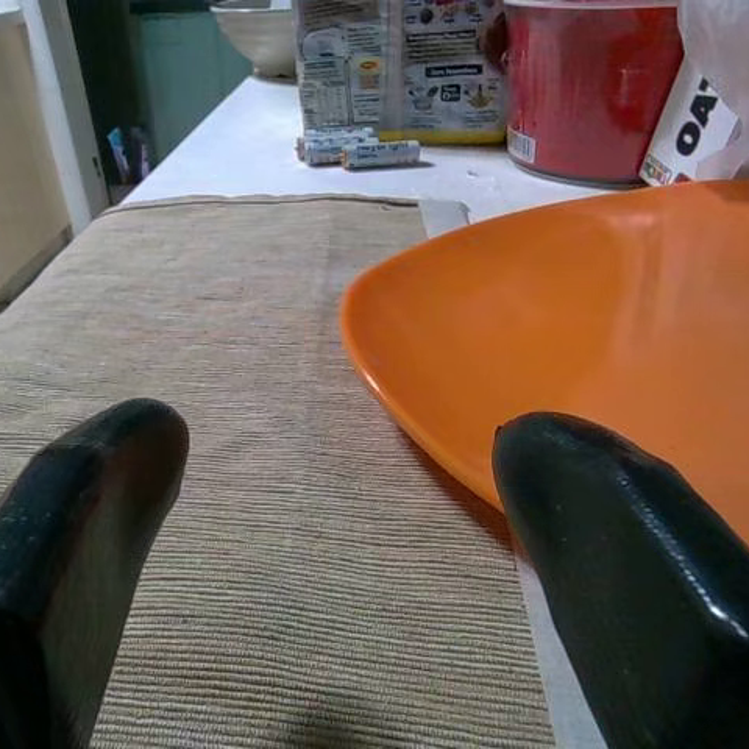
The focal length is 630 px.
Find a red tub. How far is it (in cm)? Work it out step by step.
Position in the image: (584, 88)
Endpoints: (507, 92), (668, 92)
Apparent size = 668 - 507 = 161 px
Actual size ≈ 8.3 cm
Distance = focal length · actual size / apparent size = 630 · 8.3 / 161 = 32.5 cm
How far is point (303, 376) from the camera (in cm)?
19.4
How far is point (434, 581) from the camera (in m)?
0.130
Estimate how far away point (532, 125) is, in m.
0.339
